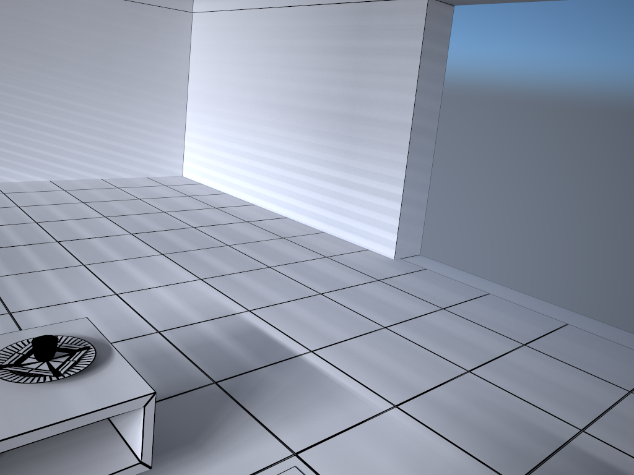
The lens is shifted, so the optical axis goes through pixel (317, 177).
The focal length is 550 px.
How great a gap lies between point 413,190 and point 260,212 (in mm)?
1924

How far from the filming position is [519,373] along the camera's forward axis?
297 centimetres

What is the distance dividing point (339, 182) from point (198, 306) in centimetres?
223

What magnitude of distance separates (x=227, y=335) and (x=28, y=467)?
1.40m

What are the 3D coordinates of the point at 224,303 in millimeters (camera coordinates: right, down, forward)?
(-590, 812, 3481)

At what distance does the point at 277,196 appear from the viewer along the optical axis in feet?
19.7

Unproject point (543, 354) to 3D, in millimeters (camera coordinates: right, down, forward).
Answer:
(1342, 1052, 3236)

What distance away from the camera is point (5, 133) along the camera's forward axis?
6081mm

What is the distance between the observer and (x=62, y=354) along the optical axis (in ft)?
6.30

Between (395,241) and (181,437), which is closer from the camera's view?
(181,437)

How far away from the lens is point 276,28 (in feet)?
19.4

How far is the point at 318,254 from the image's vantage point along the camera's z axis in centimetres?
471

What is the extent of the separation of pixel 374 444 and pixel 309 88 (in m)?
3.87

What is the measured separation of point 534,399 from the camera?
107 inches

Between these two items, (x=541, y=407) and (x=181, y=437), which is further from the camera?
(x=541, y=407)

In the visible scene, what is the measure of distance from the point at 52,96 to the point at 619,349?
6097mm

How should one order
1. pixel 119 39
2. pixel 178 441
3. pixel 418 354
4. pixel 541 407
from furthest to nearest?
pixel 119 39, pixel 418 354, pixel 541 407, pixel 178 441

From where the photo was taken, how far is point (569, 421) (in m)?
2.56

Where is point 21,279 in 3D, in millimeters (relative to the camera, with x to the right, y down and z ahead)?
(-1918, 665, 3541)

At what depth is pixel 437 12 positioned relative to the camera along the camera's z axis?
4.53m

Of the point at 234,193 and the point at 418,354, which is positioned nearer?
the point at 418,354

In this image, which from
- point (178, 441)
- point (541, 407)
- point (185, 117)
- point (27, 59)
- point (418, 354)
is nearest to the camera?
point (178, 441)

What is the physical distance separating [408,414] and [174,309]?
1.56 metres
